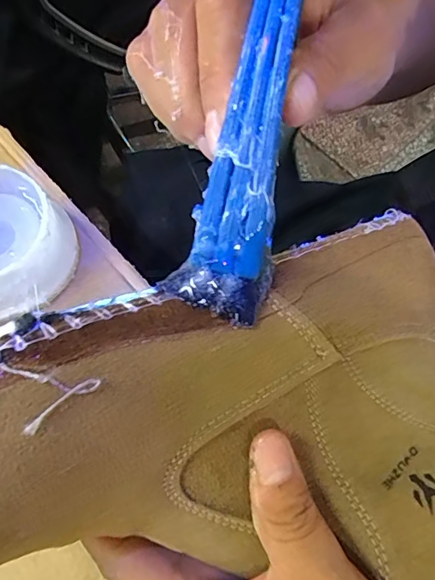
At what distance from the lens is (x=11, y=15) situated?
600 millimetres

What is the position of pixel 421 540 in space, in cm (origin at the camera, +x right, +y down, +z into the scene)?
(7.1, 8.7, 16.4)

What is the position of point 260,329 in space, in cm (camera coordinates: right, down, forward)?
(1.4, 1.3, 15.4)

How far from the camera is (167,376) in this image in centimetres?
13.7

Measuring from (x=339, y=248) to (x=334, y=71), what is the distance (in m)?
0.062

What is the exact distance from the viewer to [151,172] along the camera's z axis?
1.823ft

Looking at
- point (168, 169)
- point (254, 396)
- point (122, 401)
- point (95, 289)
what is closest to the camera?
point (122, 401)

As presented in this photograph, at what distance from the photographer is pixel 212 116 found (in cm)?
15.6

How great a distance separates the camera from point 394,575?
0.532ft

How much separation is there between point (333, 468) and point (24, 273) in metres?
0.229

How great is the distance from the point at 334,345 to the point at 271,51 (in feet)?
0.311

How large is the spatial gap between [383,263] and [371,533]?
9.8 cm

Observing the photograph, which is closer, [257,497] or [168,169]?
[257,497]

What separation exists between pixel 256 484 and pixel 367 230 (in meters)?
0.107

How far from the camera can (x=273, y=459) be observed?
15.2 cm

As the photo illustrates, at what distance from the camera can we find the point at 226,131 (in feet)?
0.480

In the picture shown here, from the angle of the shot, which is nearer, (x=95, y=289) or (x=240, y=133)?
(x=240, y=133)

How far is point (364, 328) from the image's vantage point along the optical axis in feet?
0.560

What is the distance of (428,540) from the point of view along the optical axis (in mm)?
164

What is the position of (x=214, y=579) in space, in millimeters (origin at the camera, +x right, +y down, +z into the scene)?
(-1, 105, 170)

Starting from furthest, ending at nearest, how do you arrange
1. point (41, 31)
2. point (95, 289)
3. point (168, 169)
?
1. point (41, 31)
2. point (168, 169)
3. point (95, 289)

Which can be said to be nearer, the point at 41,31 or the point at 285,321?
the point at 285,321

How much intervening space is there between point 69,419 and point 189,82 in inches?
4.37
